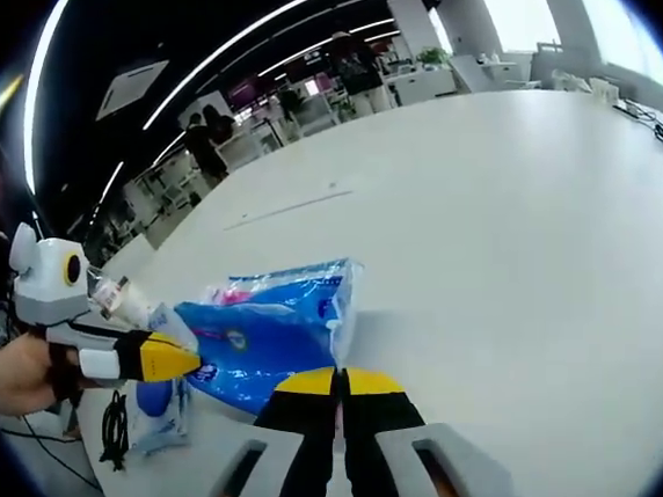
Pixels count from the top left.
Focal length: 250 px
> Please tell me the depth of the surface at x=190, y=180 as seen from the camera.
~386.4cm
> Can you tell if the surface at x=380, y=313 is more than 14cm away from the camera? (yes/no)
yes
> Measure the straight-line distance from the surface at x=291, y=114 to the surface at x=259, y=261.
~257.9cm
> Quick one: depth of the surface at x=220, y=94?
~433.0cm
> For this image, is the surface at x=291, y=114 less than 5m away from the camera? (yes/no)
yes
